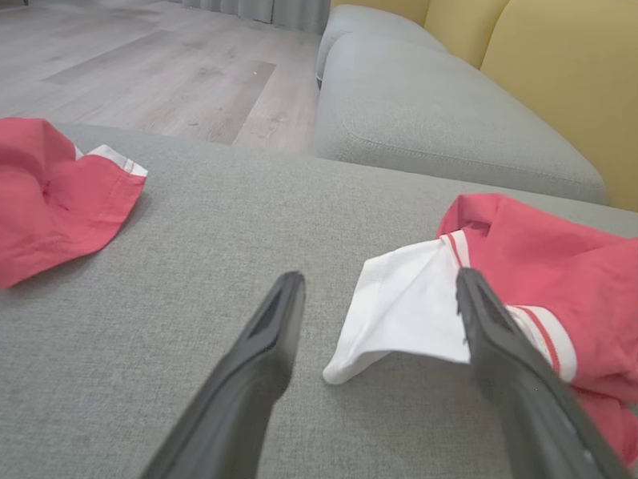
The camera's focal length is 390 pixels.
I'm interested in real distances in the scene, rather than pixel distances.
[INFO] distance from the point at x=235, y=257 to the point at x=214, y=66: 2.05 m
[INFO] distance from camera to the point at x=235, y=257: 0.28 m
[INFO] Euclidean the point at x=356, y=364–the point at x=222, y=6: 3.95 m
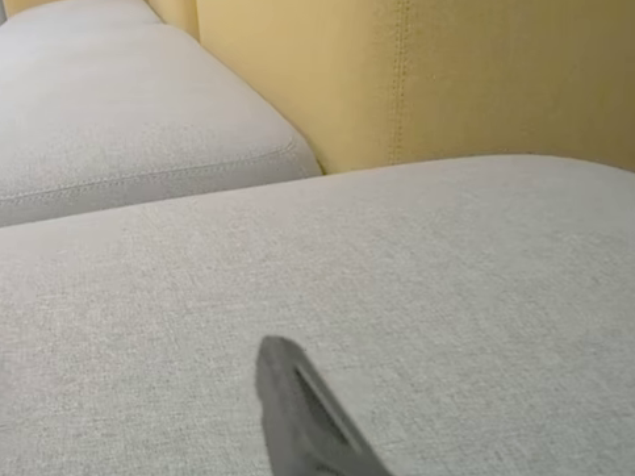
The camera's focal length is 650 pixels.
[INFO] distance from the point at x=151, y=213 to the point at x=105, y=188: 0.23 m
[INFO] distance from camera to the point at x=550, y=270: 0.37 m
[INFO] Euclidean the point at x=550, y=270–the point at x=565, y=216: 0.08 m
